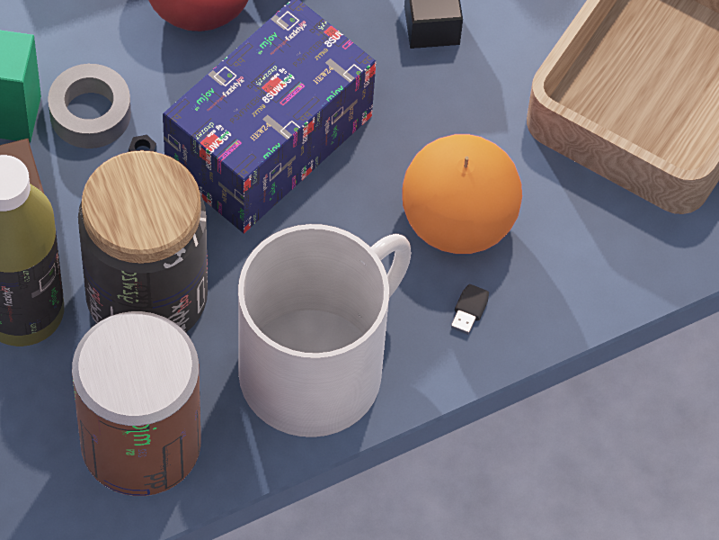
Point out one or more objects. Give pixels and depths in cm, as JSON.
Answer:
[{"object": "jar", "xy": [144, 239], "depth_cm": 173.0}, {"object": "can", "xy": [137, 403], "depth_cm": 169.2}]

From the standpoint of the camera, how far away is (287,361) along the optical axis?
1.721 metres

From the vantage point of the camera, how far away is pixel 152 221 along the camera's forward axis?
1736 millimetres

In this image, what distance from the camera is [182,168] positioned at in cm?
175.4

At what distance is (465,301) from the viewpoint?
184.8 centimetres

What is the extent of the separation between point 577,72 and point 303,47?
7.72 inches

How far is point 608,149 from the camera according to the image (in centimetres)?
187.2

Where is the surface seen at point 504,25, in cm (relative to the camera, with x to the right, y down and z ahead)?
(9.7, -16.3, 195.5)

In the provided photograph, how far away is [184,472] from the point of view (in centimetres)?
177.9

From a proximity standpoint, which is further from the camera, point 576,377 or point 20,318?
point 576,377

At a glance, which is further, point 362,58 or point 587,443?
point 587,443

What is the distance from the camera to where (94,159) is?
6.218 ft

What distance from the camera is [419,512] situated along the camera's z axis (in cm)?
246.6

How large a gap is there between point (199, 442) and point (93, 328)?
4.40 inches

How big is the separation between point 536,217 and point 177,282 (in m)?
0.258

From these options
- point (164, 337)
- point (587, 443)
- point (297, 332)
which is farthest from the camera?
point (587, 443)

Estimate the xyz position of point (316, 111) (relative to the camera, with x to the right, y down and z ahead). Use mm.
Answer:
(-27, -100, 1838)

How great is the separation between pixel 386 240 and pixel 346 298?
0.218 ft
